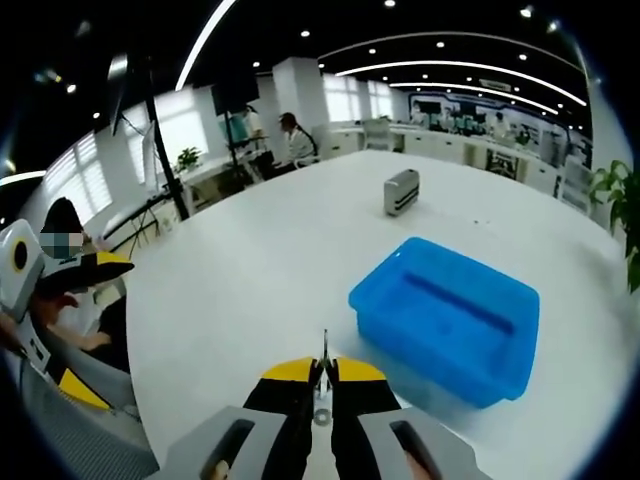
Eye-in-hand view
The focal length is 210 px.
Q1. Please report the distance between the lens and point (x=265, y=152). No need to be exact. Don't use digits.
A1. eight feet

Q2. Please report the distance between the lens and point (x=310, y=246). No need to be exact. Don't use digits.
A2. one foot

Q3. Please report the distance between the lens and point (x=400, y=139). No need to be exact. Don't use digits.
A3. eight feet

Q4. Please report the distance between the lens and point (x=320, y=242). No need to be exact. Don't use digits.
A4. one foot

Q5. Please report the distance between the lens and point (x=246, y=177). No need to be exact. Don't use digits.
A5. seven feet

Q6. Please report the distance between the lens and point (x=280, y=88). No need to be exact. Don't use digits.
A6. ten feet

